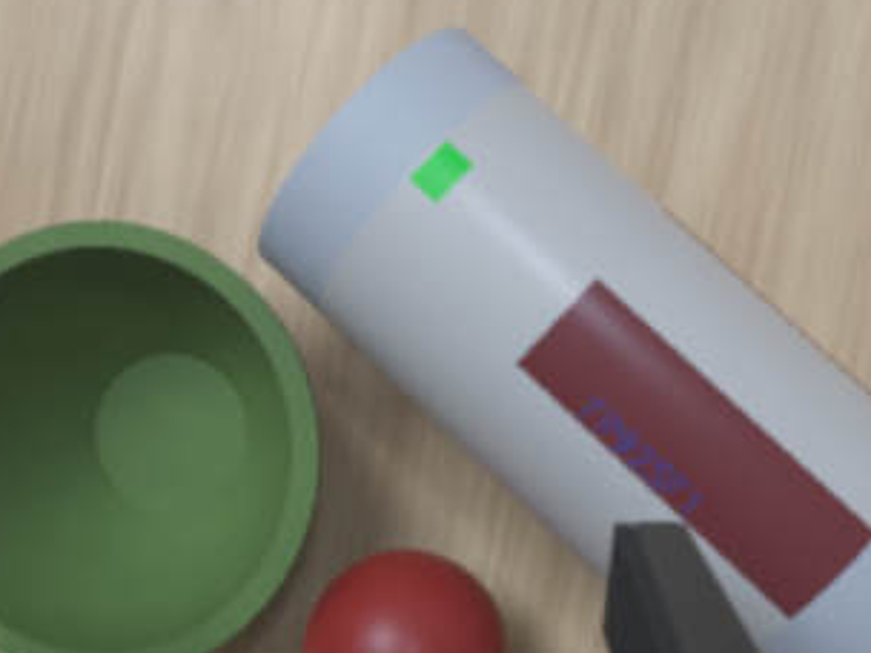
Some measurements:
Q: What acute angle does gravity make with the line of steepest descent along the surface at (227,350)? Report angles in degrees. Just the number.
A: 37
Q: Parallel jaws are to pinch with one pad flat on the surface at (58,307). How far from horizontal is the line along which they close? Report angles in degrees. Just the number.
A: 28
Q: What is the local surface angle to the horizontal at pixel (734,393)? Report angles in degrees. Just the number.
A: 22
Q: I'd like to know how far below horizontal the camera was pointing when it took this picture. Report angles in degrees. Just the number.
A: 83
